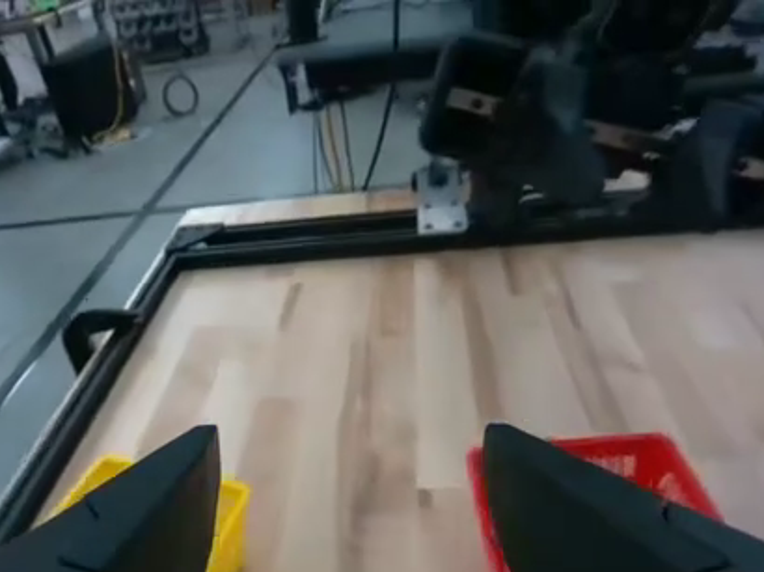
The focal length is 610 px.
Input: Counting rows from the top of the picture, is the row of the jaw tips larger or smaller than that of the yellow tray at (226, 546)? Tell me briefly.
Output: The row number is smaller for the jaw tips.
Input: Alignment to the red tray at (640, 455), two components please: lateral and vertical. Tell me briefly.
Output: The offset is 7.0 inches right and 4.6 inches down.
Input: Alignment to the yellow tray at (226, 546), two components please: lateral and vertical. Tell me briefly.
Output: The offset is 2.1 inches left and 6.6 inches down.
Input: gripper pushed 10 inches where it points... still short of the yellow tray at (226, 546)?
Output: nope
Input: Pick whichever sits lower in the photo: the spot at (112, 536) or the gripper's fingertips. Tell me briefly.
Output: The spot at (112, 536) is lower in the photo.
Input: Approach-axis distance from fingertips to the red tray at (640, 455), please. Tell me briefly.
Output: Roughly 7.7 inches.
